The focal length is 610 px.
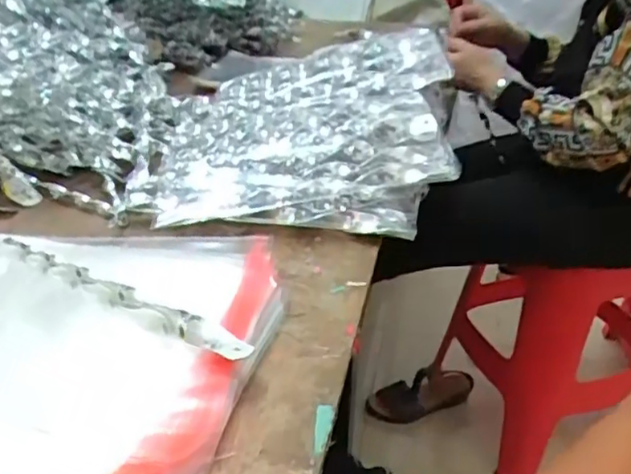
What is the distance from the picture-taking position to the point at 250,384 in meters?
0.439

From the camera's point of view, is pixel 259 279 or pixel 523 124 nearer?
pixel 259 279

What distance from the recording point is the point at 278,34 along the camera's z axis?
4.621ft

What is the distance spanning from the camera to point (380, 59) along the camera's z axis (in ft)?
2.580

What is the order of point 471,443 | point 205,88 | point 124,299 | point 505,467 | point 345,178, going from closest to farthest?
1. point 124,299
2. point 345,178
3. point 205,88
4. point 505,467
5. point 471,443

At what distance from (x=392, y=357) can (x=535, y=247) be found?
67.7 centimetres

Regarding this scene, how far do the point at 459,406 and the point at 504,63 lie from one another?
2.529 feet

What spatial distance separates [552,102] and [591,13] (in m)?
0.215

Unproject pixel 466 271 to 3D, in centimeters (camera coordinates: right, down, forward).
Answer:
(35.8, 8.3, 144.3)

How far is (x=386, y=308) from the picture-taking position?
60.84 inches

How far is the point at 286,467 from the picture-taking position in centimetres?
37.4

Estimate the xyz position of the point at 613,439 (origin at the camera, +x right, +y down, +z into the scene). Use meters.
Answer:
(0.160, 0.109, 0.327)

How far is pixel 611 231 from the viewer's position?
41.32 inches

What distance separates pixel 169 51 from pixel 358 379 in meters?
1.007

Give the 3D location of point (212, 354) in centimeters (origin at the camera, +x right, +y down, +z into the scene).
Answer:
(-7.2, 8.2, 42.7)

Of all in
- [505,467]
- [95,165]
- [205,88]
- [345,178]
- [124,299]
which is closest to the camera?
[124,299]

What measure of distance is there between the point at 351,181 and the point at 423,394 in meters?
0.924

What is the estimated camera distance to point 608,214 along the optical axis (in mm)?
1030

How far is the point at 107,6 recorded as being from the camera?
90.7 cm

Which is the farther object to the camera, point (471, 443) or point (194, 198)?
point (471, 443)

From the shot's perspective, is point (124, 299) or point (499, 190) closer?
point (124, 299)

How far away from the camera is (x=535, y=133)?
99.4 centimetres

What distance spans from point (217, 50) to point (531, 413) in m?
0.980
